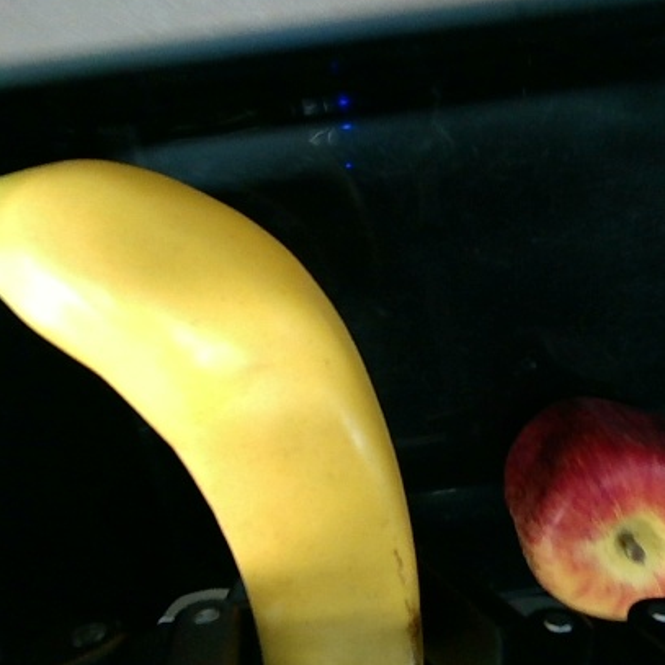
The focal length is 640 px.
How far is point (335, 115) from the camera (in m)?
0.214
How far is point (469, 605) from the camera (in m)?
0.117
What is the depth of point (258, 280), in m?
0.110
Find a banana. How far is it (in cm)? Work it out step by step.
Pixel: (244, 397)
Edge pixels: (0, 178), (420, 633)
Apparent size = √((420 - 0)² + (633 - 178)²) = 619 px
Actual size ≈ 11.3 cm
Depth = focal length × actual size / apparent size = 640 × 11.3 / 619 = 11.7 cm
